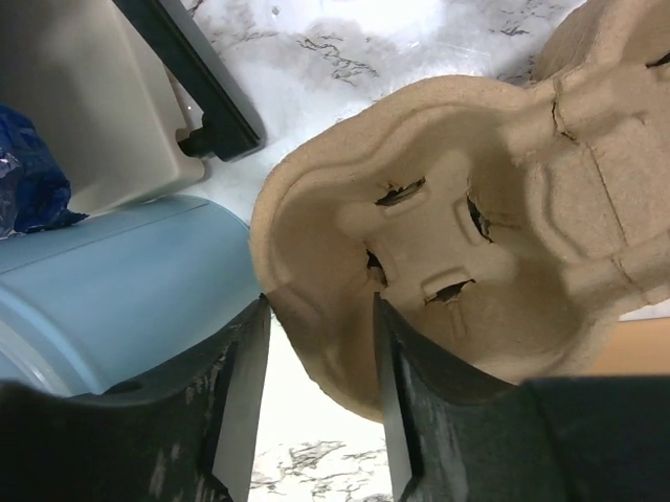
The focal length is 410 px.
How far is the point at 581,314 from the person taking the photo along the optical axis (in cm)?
13.3

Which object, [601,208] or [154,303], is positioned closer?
[601,208]

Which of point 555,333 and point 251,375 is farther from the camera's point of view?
point 555,333

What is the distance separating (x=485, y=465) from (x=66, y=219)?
0.166 metres

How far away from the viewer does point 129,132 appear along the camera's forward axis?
0.634ft

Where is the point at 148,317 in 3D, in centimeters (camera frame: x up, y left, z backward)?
(-2.2, 6.4, -13.8)

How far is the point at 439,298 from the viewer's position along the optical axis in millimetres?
168

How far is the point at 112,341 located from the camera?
0.119 meters

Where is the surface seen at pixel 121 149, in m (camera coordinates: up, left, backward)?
(0.050, 0.104, -0.196)

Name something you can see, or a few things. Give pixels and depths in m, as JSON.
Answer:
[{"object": "beige carrier", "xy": [470, 260], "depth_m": 0.163}]

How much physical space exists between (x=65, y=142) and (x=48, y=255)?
10.1 centimetres

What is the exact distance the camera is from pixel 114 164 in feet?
0.651

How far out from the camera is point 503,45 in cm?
19.0

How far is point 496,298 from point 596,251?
0.141 feet

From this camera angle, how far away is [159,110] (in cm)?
19.2

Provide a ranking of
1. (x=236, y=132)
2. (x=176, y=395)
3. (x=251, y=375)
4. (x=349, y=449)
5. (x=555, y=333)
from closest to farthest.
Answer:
(x=176, y=395) < (x=251, y=375) < (x=555, y=333) < (x=236, y=132) < (x=349, y=449)

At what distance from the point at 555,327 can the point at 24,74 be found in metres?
0.255

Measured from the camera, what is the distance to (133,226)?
169 millimetres
